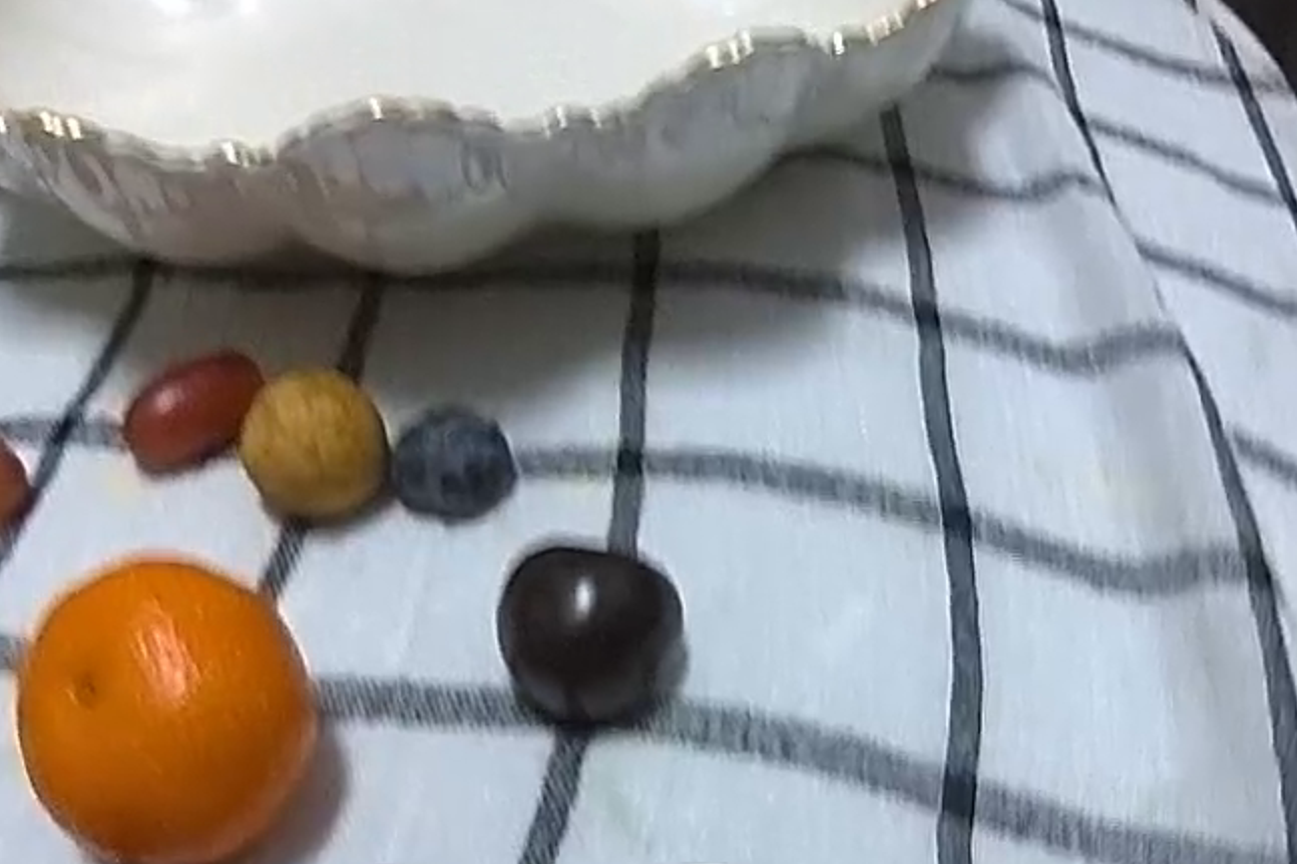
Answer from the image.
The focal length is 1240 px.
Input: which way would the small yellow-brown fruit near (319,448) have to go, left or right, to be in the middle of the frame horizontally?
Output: right
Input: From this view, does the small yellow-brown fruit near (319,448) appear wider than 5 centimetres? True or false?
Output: False
